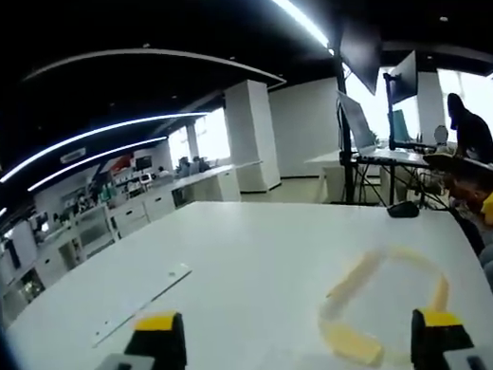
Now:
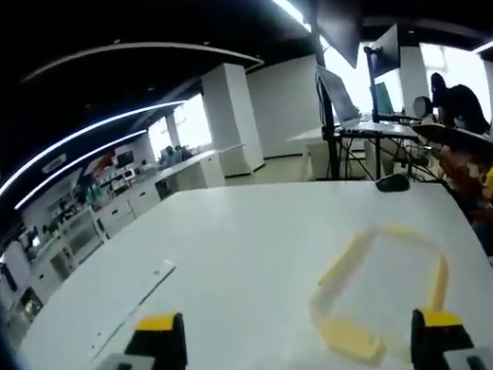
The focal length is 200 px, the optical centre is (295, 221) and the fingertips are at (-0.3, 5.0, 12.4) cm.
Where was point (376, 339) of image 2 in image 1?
[379, 345]
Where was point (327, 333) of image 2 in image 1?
[332, 339]
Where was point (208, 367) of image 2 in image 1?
[211, 364]
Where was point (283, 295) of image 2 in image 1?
[293, 304]
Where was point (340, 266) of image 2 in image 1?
[349, 281]
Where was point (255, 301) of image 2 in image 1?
[266, 307]
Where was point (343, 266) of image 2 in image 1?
[351, 282]
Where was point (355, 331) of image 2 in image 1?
[359, 338]
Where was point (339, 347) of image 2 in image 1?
[344, 352]
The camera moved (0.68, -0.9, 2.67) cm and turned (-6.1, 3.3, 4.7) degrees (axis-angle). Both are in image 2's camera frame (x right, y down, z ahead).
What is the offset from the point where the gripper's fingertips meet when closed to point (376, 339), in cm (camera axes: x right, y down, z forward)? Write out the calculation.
Same point in image 1: (379, 345)
Lens distortion: too large to triangulate
Depth by eye ~ 16.0 cm
Right of the camera ~ 8.0 cm
Down from the camera ~ 11.5 cm
From the fingertips = (right, down, depth) - fingertips = (8.0, 11.5, 16.0) - (-0.3, 5.0, 12.4) = (8.3, 6.5, 3.6) cm
Between the fingers? no
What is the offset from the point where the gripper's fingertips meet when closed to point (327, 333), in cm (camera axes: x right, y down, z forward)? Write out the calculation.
Same point in image 1: (332, 339)
Lens distortion: too large to triangulate
Depth by eye ~ 18.5 cm
Right of the camera ~ 3.4 cm
Down from the camera ~ 11.7 cm
From the fingertips = (right, down, depth) - fingertips = (3.4, 11.7, 18.5) - (-0.3, 5.0, 12.4) = (3.7, 6.7, 6.1) cm
Between the fingers? no
